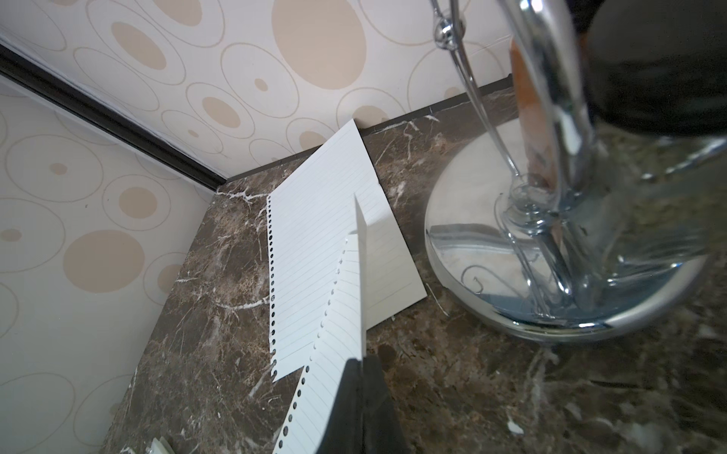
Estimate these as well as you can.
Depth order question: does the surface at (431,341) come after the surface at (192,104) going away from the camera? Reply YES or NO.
NO
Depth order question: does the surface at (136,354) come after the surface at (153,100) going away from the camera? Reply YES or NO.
YES
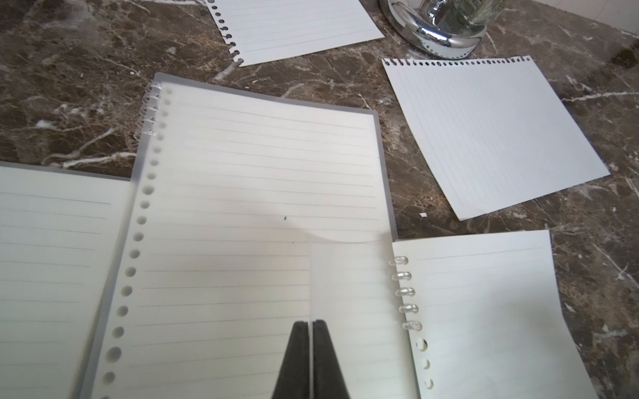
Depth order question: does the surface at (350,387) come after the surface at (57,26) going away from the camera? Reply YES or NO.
NO
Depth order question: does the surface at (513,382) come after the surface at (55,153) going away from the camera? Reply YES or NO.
YES
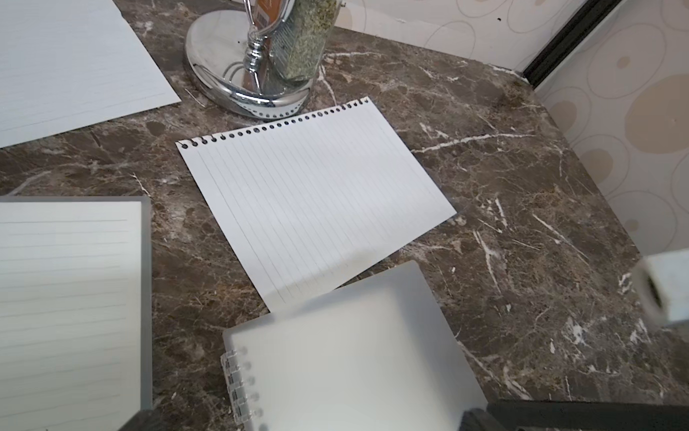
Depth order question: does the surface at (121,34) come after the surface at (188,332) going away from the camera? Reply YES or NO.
YES
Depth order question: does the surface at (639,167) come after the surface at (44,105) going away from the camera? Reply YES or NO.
YES
